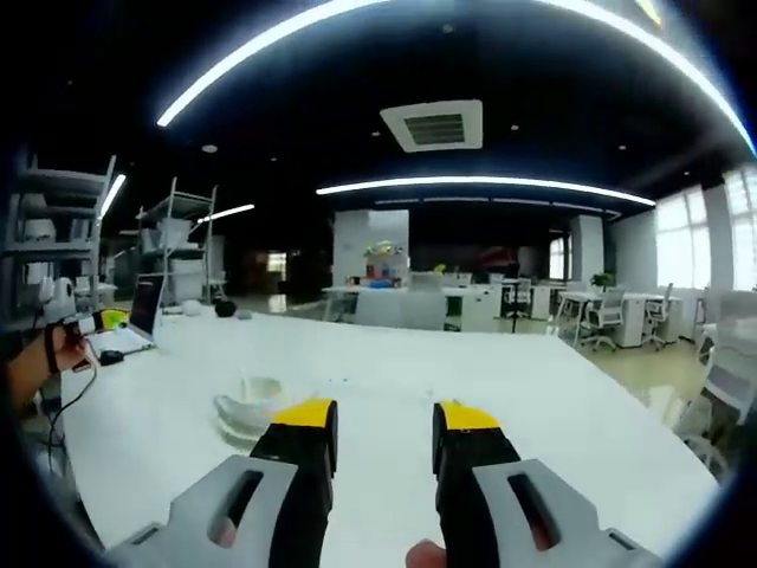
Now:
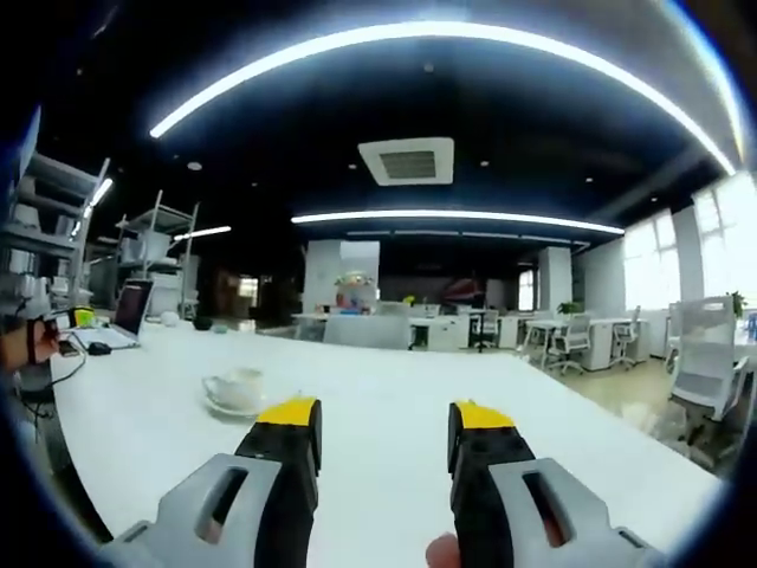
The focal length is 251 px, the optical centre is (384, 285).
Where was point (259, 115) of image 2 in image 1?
[271, 90]
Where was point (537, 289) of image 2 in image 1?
[568, 257]
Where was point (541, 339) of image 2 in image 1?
[574, 311]
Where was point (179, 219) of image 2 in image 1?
[197, 203]
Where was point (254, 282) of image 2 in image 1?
[283, 256]
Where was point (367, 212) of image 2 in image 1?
[394, 180]
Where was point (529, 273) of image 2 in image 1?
[560, 241]
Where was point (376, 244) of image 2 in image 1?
[405, 212]
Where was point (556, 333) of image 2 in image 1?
[589, 306]
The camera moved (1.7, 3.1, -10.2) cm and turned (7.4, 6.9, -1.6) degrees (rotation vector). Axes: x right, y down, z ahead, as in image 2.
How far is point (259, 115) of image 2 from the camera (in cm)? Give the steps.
In image 1: (271, 90)
Lens distortion: too large to triangulate
Estimated depth ≈ 176.5 cm
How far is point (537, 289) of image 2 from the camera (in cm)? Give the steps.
In image 1: (568, 257)
Lens distortion: too large to triangulate
Estimated depth ≈ 529.0 cm
